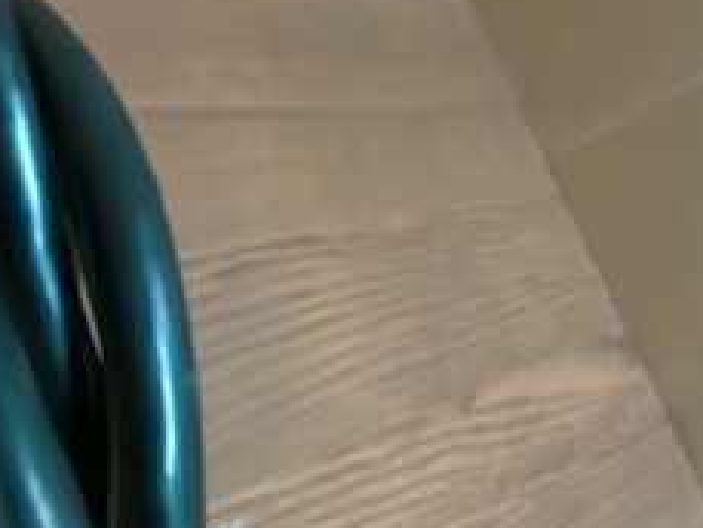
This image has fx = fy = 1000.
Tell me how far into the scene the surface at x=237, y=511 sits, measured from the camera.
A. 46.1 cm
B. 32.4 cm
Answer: A. 46.1 cm
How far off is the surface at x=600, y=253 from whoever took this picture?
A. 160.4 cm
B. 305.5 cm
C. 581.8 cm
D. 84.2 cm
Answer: D. 84.2 cm
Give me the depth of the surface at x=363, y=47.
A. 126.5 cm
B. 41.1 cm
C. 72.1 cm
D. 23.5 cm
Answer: C. 72.1 cm
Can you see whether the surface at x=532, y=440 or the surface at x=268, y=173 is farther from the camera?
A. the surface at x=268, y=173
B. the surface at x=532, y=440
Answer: B. the surface at x=532, y=440
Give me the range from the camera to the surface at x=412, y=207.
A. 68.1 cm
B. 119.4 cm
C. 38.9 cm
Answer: A. 68.1 cm
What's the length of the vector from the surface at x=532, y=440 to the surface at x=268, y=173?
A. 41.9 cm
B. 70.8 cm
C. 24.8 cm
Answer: C. 24.8 cm
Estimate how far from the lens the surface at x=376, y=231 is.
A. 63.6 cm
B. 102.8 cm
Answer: A. 63.6 cm
